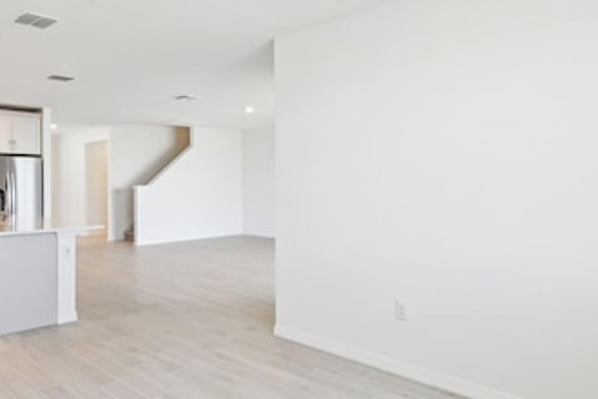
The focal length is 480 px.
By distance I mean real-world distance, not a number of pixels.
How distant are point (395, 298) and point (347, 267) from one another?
42 cm

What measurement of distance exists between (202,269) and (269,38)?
3.97 metres

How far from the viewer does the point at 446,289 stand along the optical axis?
126 inches

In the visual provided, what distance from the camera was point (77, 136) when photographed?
10865 mm

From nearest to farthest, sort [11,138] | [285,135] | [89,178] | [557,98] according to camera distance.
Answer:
[557,98]
[285,135]
[11,138]
[89,178]

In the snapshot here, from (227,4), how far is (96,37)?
4.29 feet

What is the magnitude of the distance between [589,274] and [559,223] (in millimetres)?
291

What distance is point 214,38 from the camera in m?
3.98

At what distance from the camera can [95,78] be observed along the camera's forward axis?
525 centimetres

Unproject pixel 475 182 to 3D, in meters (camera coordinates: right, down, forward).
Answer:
(1.04, -0.11, 3.07)

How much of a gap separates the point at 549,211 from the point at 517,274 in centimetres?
40

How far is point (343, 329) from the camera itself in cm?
370

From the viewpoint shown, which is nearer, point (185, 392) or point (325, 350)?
point (185, 392)

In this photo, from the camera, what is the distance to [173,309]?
4834 millimetres

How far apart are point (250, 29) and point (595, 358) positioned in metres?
3.08

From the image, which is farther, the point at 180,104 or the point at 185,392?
the point at 180,104

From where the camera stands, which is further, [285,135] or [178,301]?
[178,301]

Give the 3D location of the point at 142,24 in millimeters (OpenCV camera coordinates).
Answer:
(-1218, -1347, 3507)

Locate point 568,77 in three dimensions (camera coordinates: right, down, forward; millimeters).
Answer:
(1401, -656, 2756)

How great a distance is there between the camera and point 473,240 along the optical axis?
3.10 metres

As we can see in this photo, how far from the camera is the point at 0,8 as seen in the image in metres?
3.03

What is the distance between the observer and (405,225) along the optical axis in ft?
11.1

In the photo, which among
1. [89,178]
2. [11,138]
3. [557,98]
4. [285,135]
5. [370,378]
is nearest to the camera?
[557,98]
